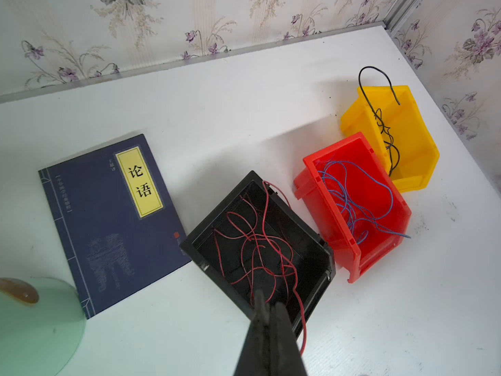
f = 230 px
- Would panning the wrist camera slightly left bring the dark blue book nearer the image centre?
= yes
- Sweeping a ruler's edge bottom-to-top across the picture, which object does it meet first, the green cup or the dark blue book?
= the green cup
- Moving the dark blue book away from the photo's centre by pulling: which side is the puller on, left or right?
= left
- To move the green cup toward the frame edge it is already nearest, should the wrist yaw left or right?
= right
